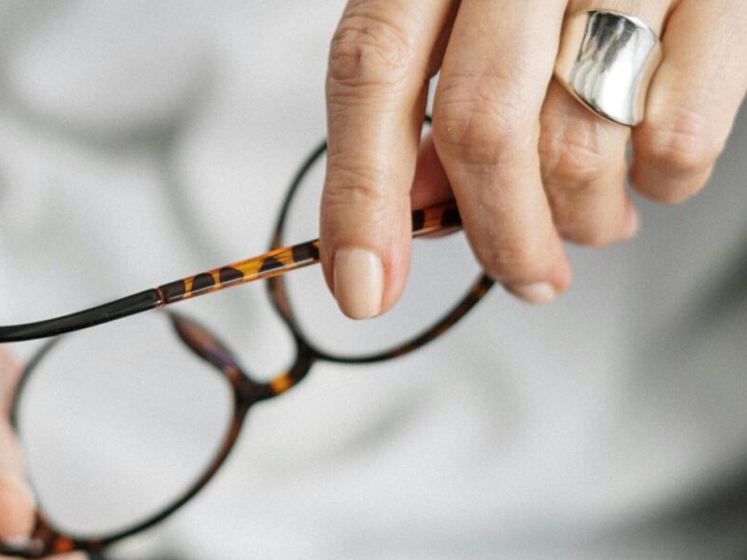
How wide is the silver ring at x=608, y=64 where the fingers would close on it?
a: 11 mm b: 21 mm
b
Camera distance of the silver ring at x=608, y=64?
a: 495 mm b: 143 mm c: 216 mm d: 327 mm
a
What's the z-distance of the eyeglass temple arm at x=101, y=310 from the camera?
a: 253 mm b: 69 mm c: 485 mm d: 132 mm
c
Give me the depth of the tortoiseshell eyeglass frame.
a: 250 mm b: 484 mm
b
